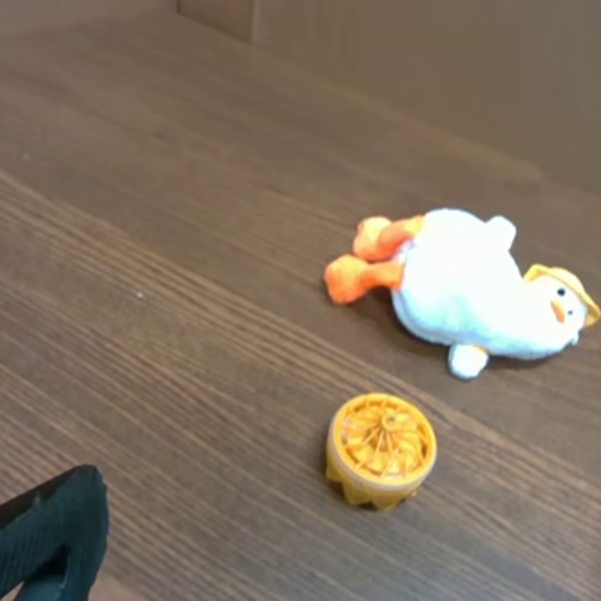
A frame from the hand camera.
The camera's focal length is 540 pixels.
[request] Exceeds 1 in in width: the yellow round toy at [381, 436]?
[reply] yes
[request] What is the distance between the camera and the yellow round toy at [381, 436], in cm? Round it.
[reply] That's 25 cm.
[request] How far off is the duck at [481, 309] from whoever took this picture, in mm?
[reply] It's about 310 mm away.
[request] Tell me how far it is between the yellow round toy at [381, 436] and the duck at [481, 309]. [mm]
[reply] It comes to 101 mm.
